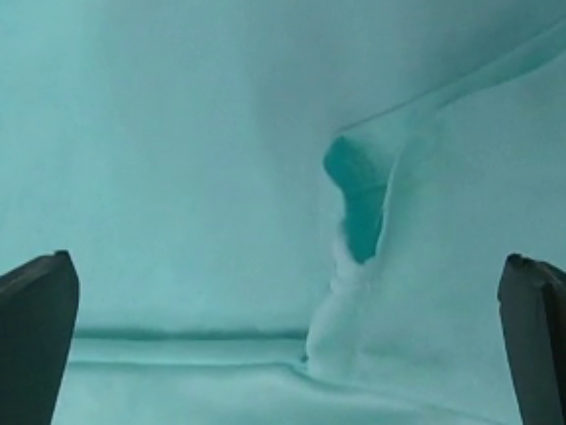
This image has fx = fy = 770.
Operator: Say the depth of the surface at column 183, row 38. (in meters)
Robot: ~0.22 meters.
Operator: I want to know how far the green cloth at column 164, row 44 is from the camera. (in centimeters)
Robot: ~22 centimeters.
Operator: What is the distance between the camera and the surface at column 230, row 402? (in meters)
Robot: ~0.26 meters.
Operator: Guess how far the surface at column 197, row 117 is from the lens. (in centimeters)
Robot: ~23 centimeters.
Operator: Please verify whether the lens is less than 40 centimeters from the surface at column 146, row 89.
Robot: Yes.
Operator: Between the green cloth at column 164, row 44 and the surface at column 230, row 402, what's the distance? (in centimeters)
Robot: ~12 centimeters.
